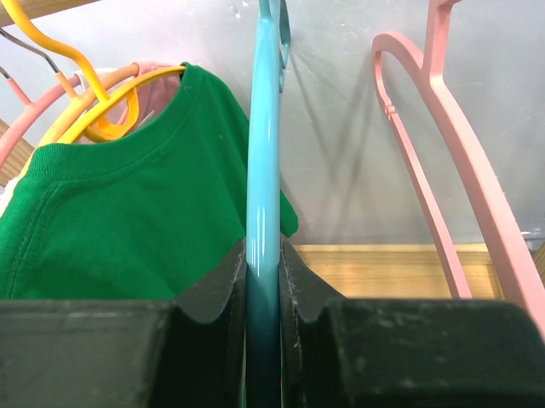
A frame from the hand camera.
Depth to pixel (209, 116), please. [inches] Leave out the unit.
13.7
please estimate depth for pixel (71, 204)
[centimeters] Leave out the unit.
18.5
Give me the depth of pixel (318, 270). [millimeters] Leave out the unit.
644
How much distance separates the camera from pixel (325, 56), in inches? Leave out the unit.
15.0
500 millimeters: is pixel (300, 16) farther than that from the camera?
No.
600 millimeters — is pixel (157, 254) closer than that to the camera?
Yes.
